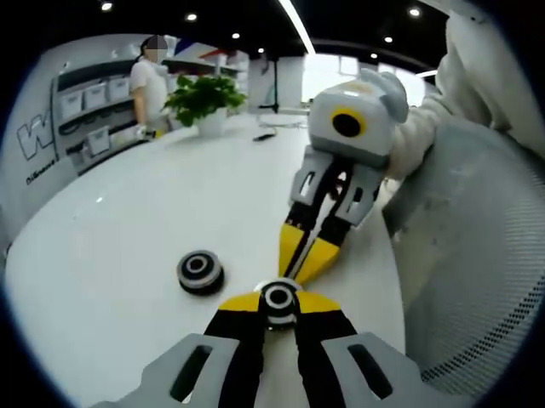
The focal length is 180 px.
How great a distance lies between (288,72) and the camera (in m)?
4.075

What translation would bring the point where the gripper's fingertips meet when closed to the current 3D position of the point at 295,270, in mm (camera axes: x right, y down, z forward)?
(13, -4, 36)

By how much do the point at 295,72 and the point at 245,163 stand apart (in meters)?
5.246

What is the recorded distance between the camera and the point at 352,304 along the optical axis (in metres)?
0.130

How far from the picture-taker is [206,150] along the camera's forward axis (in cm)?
51.9

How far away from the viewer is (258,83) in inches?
165.73

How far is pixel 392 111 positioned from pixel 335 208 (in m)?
0.096

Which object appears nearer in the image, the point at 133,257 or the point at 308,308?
the point at 308,308

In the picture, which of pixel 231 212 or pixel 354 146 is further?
pixel 231 212

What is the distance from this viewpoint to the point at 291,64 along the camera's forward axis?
3921 millimetres

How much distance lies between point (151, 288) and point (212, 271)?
0.240ft

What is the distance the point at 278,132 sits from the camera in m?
0.756

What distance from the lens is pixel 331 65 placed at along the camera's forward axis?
3.691 meters

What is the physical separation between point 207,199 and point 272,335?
0.223 m

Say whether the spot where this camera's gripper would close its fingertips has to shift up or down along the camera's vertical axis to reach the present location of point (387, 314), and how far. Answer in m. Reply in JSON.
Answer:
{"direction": "down", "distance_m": 0.035}

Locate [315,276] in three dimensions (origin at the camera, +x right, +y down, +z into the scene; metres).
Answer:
(0.037, 0.064, 0.159)

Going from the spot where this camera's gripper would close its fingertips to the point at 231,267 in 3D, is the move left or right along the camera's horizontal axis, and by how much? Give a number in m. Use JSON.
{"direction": "left", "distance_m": 0.047}

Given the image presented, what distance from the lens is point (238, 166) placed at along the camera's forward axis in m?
0.392

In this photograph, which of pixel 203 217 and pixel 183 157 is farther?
pixel 183 157

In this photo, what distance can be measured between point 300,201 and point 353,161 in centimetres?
6.3

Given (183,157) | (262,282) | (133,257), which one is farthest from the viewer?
(183,157)

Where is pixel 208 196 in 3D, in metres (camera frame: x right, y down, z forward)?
(-0.110, -0.019, 0.279)

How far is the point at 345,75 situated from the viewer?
376.5 cm

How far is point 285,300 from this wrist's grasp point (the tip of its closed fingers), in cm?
1.0

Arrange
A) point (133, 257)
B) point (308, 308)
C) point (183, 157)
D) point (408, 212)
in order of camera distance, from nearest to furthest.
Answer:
point (308, 308) → point (133, 257) → point (408, 212) → point (183, 157)

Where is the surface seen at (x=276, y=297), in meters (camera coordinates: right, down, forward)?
(0.000, 0.066, 0.123)

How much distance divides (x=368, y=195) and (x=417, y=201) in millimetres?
136
